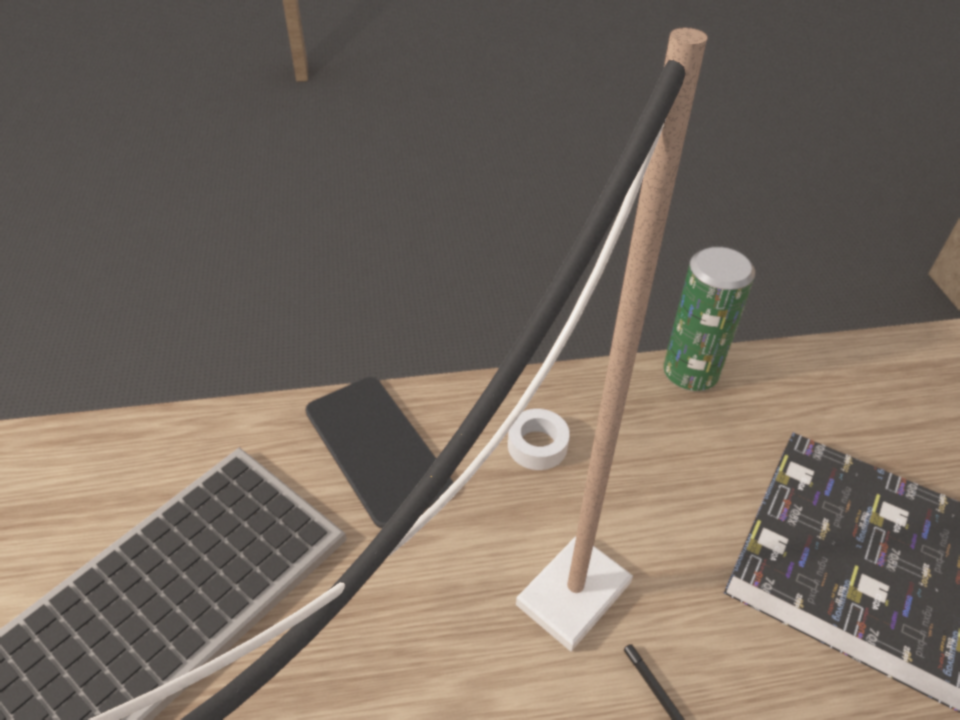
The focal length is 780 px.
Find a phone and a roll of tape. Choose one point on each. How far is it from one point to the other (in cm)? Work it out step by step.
Phone: pixel (372, 446), depth ≈ 66.9 cm
Roll of tape: pixel (534, 453), depth ≈ 65.2 cm
Gap across the image ≈ 13.8 cm
Depth gap = 66.9 - 65.2 = 1.7 cm
Distance = √(gap across the image² + depth gap²) = √(13.8² + 1.7²) = 13.9 cm
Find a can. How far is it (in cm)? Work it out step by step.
Location: (707, 317)
Opposite edges: (678, 309), (735, 328)
Apparent size = √((735 - 678)² + (328 - 309)²) = 60 px
Actual size ≈ 5.0 cm
Distance = focal length × actual size / apparent size = 780 × 5.0 / 60 = 65.0 cm
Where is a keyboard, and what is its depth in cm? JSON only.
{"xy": [163, 596], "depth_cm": 56.6}
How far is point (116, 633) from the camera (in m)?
0.55
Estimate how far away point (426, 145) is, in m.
2.28
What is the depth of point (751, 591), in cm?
56.9
